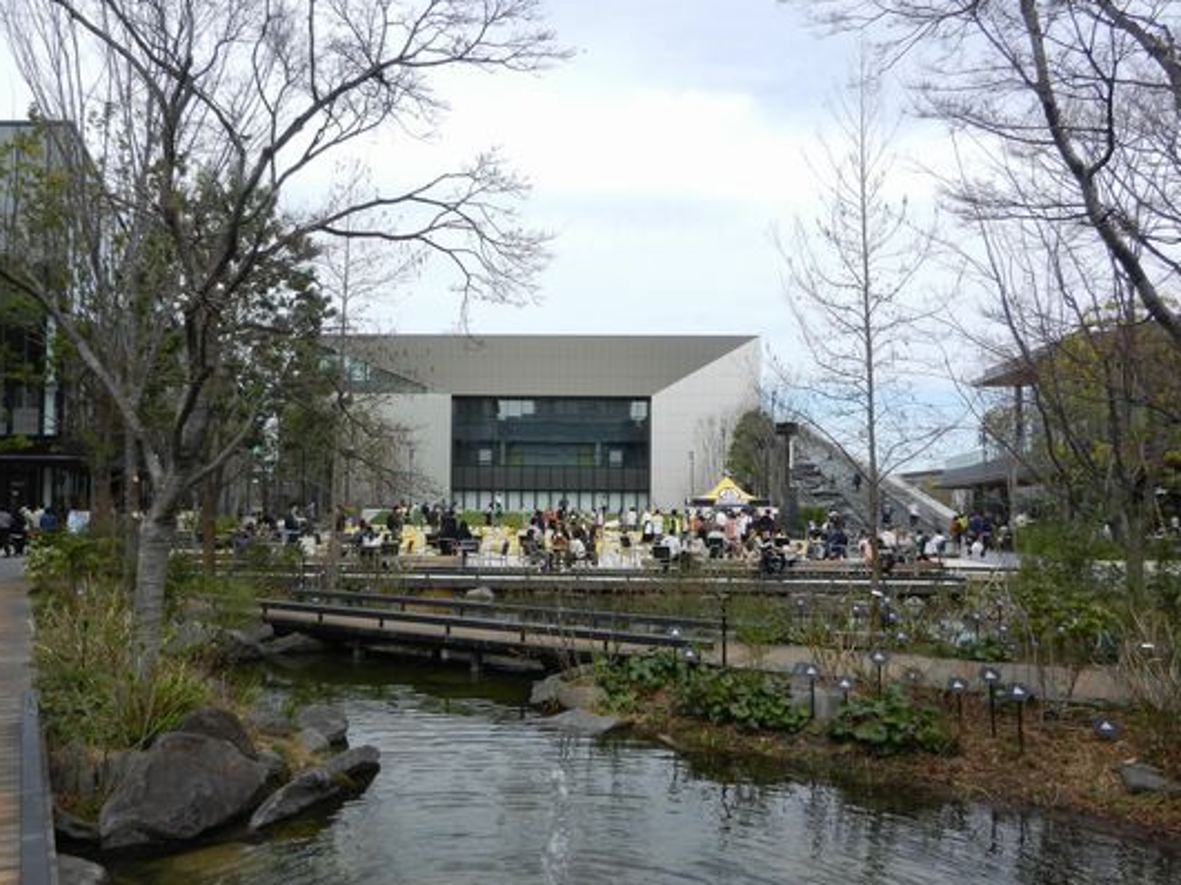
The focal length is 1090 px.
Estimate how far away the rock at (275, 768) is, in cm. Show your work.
Endpoints: (263, 750), (271, 791)
Physical span: about 37.0 cm
Apparent span = sqrt((271 - 263)^2 + (791 - 750)^2) = 42 px
Distance from the camera = focal length * physical span / apparent span = 1090 * 37.0 / 42 = 960.2 cm
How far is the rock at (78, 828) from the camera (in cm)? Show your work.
Endpoints: (53, 821), (99, 840)
Physical span: about 36.7 cm
Apparent span = sqrt((99 - 53)^2 + (840 - 821)^2) = 50 px
Distance from the camera = focal length * physical span / apparent span = 1090 * 36.7 / 50 = 800.1 cm
